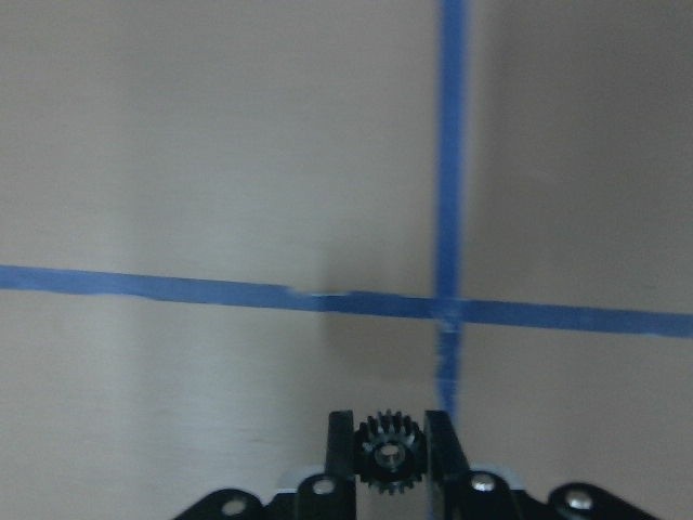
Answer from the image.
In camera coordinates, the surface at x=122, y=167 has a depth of 19 centimeters.
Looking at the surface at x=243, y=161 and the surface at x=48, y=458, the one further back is the surface at x=48, y=458.
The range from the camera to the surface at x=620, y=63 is 18 centimeters.
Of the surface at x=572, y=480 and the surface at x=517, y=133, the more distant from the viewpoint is the surface at x=572, y=480.
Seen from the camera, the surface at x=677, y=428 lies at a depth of 21 centimeters.
